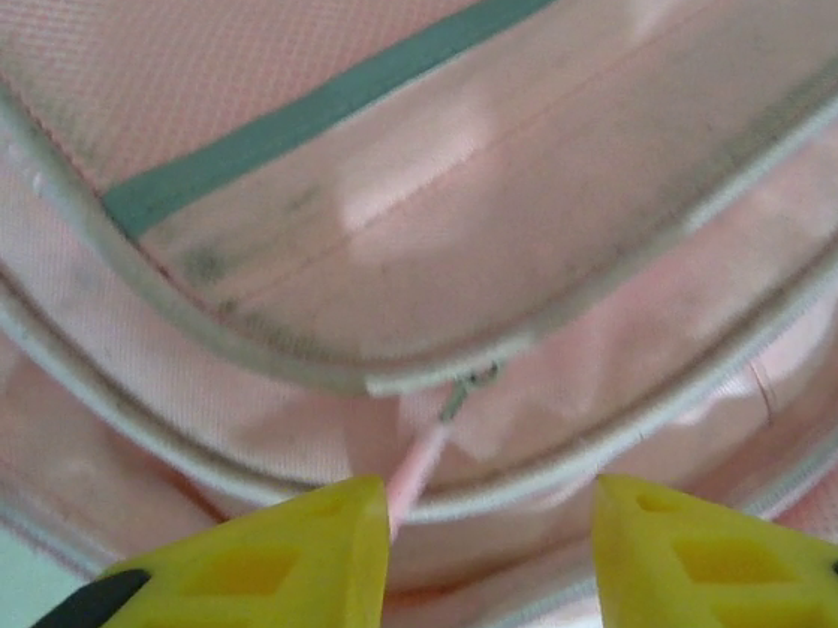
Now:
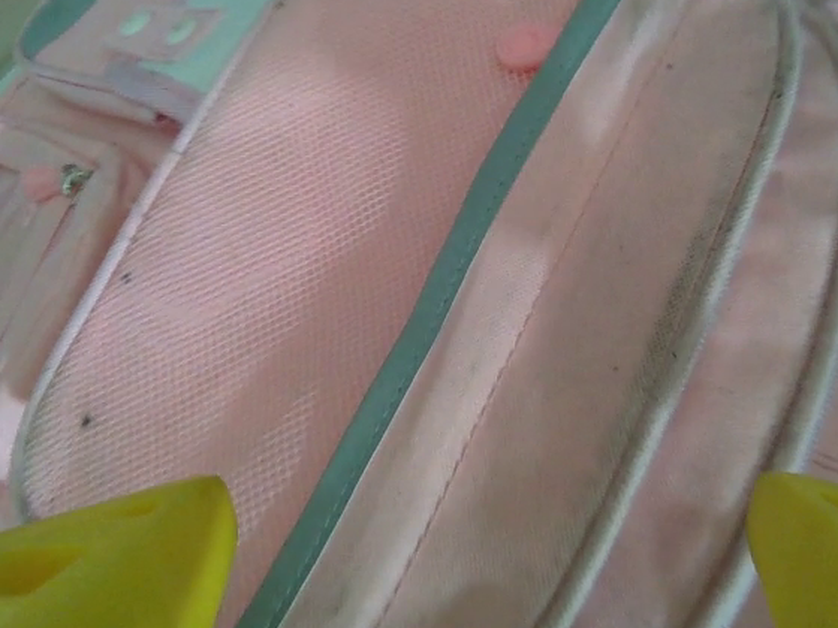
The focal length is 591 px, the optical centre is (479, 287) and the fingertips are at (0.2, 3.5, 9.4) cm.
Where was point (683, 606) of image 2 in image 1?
[612, 403]
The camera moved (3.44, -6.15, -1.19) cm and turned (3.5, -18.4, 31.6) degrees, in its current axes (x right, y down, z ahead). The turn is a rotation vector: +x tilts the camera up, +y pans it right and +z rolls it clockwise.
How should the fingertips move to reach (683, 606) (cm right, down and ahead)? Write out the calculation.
Match in image 1: (612, 403)
Lens distortion: small
With the camera's turn undone = (612, 403) rotated by (-3.5, 18.4, -31.6) degrees = (890, 301)
Shift in y = 301 - 606 = -305 px
Pixels from centre = 301 - 287 = 14 px
Depth = (focal length · move down - pixels from centre · move ahead) / shift = (591 · (-6.15) - 14 · (-1.19)) / (-305) = (-3634.65 - (-16.66)) / (-305) = -3617.99 / (-305) = 11.9 cm
Right of the camera = (x - centre x) · depth / focal length = (683 - 479) · 11.9 / 591 = 4.1 cm
Down from the camera = (y - centre y) · depth / focal length = (606 - 287) · 11.9 / 591 = 6.4 cm
From the fingertips = (right, down, depth) - fingertips = (4.1, 6.4, 11.9) - (0.2, 3.5, 9.4) = (3.9, 2.9, 2.5) cm
Between the fingers? no
